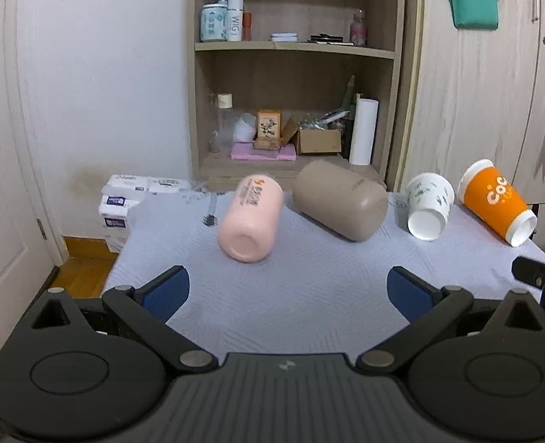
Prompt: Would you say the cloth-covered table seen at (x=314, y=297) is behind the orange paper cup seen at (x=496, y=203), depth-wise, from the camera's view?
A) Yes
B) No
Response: B

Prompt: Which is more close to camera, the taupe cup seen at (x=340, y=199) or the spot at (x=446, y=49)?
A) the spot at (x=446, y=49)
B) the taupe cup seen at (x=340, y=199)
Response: B

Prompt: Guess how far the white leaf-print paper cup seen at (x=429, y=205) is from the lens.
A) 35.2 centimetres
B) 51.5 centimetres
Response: A

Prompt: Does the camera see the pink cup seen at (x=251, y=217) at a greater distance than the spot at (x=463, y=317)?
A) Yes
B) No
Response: A

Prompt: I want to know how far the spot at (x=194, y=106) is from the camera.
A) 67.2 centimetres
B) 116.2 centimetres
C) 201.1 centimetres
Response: A

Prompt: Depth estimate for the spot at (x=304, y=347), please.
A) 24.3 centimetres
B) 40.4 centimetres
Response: A

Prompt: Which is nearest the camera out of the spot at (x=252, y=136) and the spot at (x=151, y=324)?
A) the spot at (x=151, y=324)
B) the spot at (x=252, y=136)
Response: A

